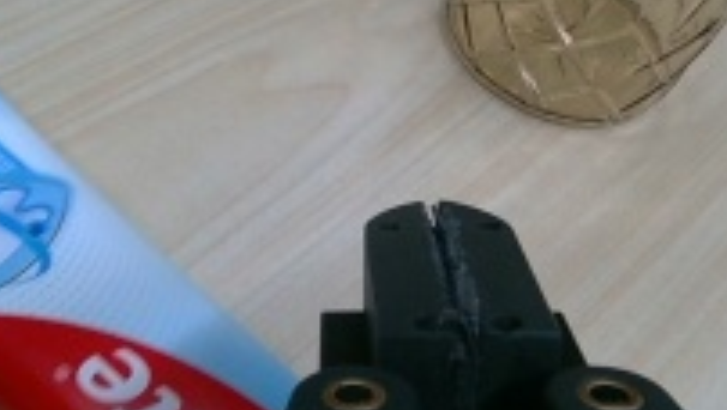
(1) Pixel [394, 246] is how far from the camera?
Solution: roughly 9.4 centimetres
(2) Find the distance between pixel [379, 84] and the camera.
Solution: roughly 21.2 centimetres
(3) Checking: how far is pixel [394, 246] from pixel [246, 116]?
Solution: roughly 11.3 centimetres
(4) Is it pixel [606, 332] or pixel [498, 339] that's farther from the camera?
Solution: pixel [606, 332]
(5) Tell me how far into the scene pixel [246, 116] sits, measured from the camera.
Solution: roughly 19.9 centimetres
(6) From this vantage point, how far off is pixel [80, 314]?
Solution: roughly 13.4 centimetres
